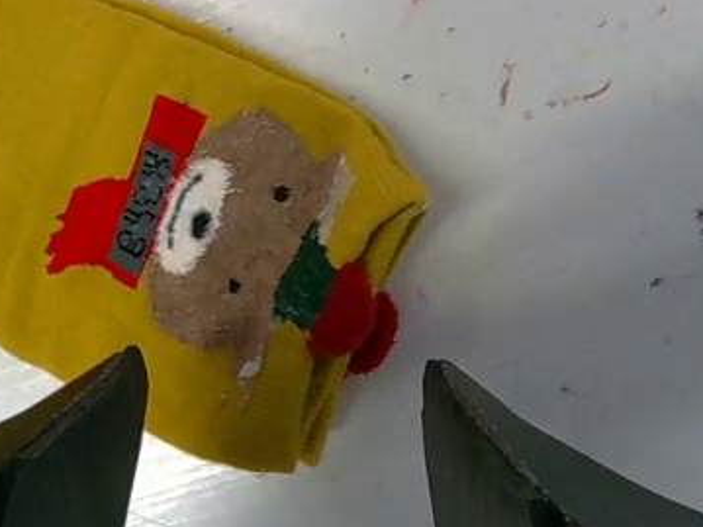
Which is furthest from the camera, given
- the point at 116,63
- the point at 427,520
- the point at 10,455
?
the point at 427,520

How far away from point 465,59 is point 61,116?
89 mm

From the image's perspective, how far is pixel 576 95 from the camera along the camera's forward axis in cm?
16.9

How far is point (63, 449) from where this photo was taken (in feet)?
0.329

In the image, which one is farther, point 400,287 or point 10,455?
point 400,287

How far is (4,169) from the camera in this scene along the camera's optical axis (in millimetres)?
168

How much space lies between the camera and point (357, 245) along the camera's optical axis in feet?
0.479

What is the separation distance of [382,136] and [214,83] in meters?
0.037

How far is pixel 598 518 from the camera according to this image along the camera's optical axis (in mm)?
76

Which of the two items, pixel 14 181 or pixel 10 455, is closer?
pixel 10 455

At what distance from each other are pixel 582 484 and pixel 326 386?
0.080m

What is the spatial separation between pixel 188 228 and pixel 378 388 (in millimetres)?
57

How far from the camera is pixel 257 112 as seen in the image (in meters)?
0.160

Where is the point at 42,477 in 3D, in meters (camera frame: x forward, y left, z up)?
(0.092, 0.038, -0.026)

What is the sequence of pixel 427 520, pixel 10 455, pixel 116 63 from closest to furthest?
pixel 10 455, pixel 116 63, pixel 427 520

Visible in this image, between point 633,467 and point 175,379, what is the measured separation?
0.107 meters

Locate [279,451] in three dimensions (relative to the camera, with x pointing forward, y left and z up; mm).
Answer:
(161, 15, -40)

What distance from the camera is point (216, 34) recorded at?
0.172m

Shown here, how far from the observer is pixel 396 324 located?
6.62 inches

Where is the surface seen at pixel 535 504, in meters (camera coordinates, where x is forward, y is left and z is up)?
(0.080, -0.019, -0.025)

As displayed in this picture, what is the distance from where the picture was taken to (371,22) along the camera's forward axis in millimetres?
170

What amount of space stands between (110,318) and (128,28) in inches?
2.51

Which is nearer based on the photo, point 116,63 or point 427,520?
point 116,63
